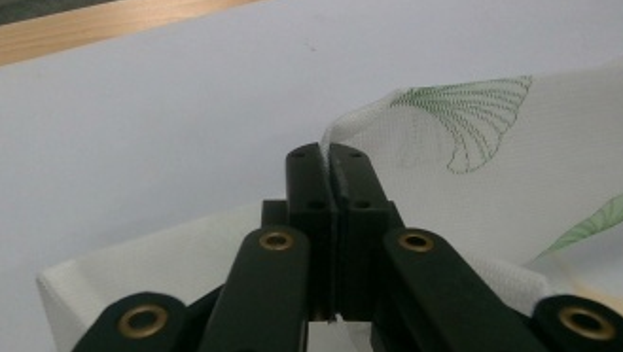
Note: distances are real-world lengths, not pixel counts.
| straight-line distance the spot at (383, 86) to the spot at (199, 0) | 13 centimetres |
| farther one between the spot at (199, 0) and the spot at (383, 86) | The spot at (199, 0) |
| the spot at (614, 277) camera distance | 18 centimetres |
| the spot at (177, 152) depth from viewpoint | 19 centimetres |
